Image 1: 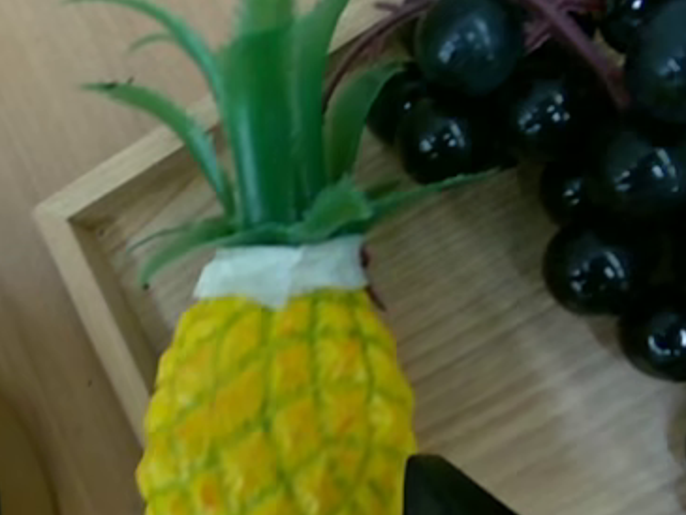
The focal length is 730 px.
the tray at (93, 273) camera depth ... 18.4 centimeters
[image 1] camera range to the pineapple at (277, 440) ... 12.8 centimeters
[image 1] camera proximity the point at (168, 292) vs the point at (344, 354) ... the point at (344, 354)
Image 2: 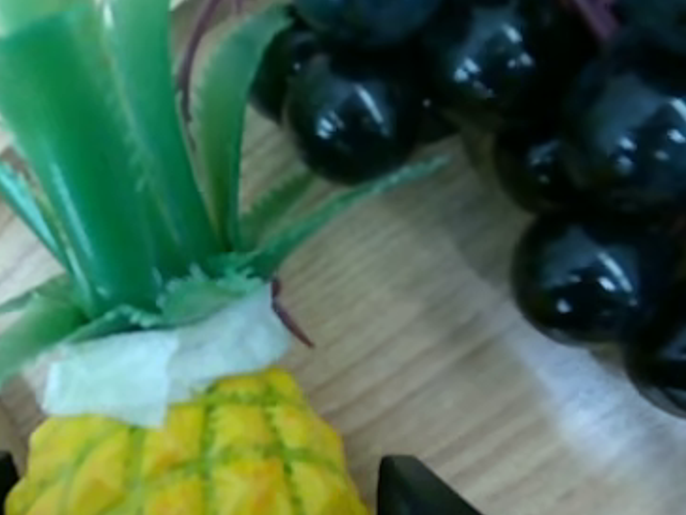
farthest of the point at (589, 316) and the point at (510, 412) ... the point at (510, 412)
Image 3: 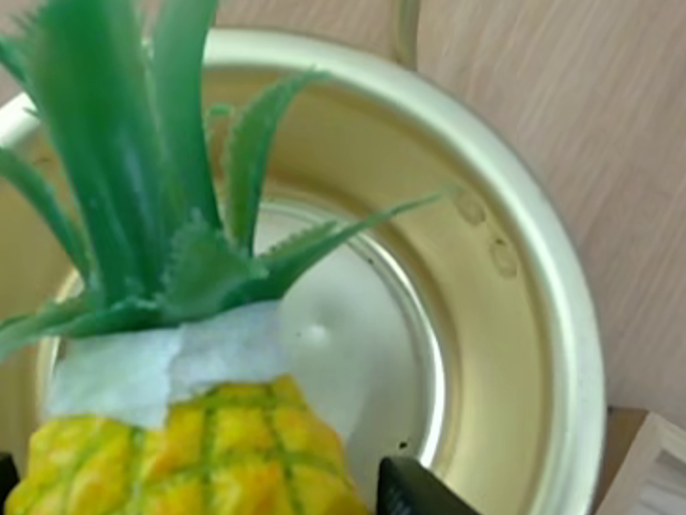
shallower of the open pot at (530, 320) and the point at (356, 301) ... the open pot at (530, 320)
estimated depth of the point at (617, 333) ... 24.2 centimeters
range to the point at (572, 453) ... 16.0 centimeters
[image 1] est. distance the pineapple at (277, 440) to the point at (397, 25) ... 9.2 centimeters
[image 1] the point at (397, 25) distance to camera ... 16.2 centimeters
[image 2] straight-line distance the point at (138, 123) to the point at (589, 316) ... 6.4 centimeters
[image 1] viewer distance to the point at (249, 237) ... 14.0 centimeters
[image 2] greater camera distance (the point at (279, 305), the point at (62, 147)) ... the point at (279, 305)
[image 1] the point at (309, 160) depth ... 14.6 centimeters
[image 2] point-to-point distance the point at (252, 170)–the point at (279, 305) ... 2.7 centimeters
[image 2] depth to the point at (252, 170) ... 14.0 centimeters
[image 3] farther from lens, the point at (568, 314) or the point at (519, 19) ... the point at (519, 19)
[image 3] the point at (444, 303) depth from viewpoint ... 22.0 centimeters
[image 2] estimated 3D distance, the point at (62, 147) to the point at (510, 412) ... 8.9 centimeters
